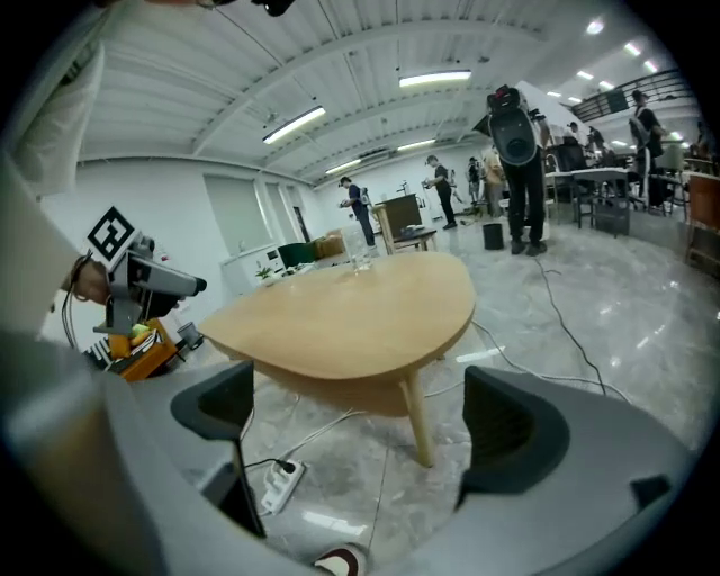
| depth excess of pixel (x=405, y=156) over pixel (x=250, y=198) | 129 centimeters |
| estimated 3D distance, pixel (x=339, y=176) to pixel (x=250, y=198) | 305 centimeters |
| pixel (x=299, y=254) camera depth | 357 centimeters |
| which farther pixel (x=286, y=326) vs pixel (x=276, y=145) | Pixel (x=276, y=145) |
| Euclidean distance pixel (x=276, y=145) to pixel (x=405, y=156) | 383 centimeters |
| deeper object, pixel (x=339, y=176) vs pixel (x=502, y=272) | Pixel (x=339, y=176) |
